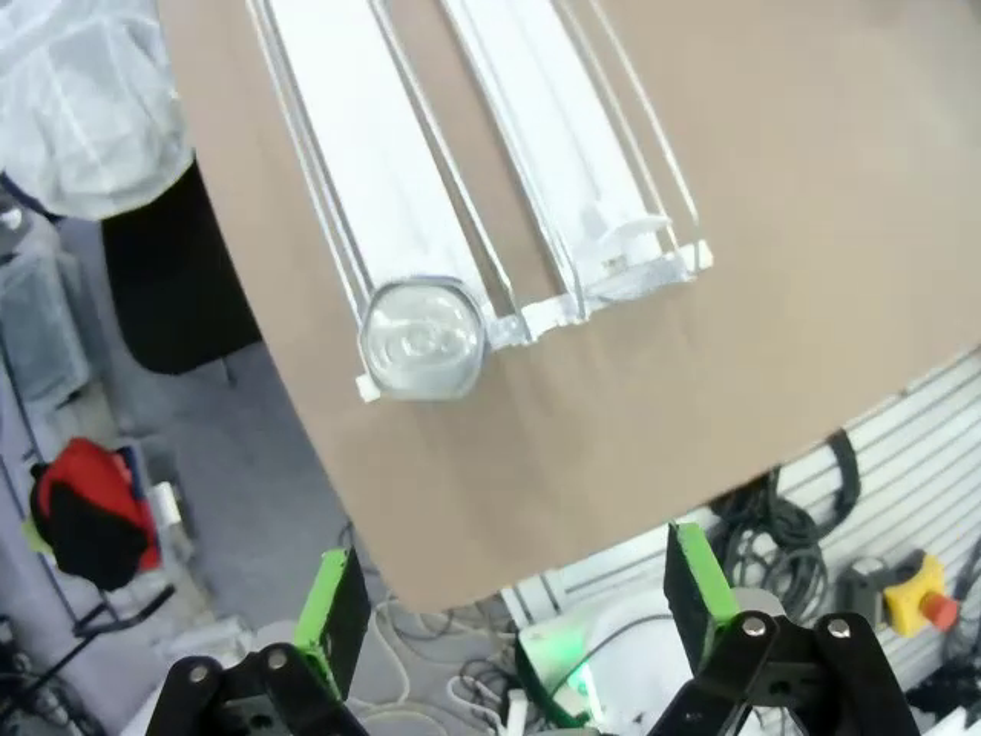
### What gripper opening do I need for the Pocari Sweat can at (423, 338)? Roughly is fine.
0.05 metres

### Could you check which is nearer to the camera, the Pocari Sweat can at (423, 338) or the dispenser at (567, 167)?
The Pocari Sweat can, I think.

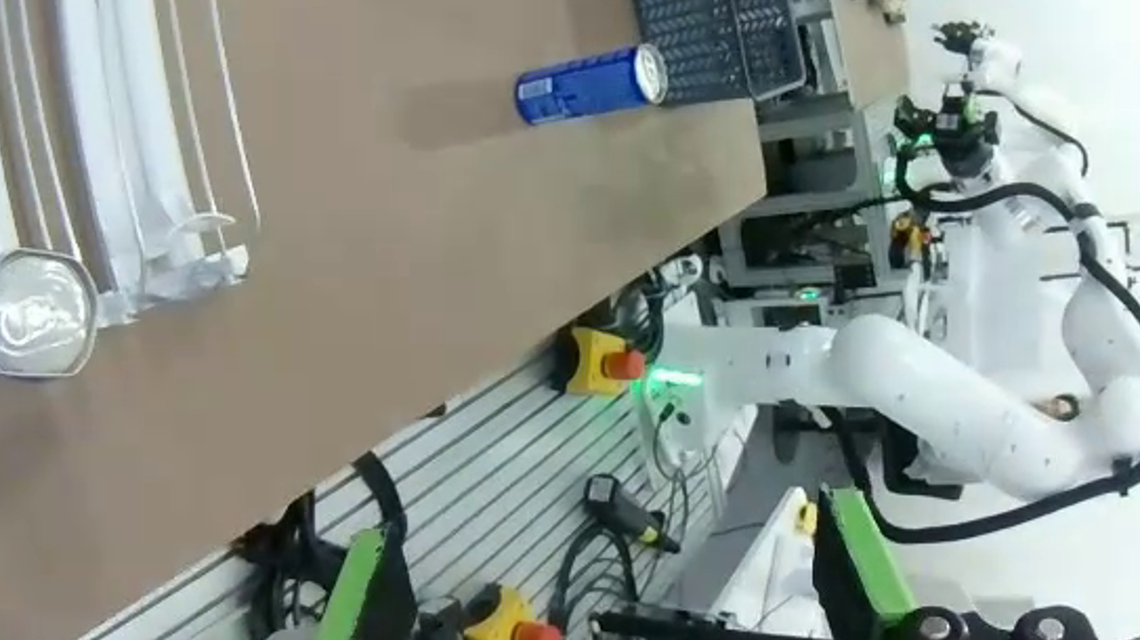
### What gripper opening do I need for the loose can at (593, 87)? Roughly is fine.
0.05 metres

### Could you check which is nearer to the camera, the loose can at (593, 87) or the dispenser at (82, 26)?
The dispenser, I think.

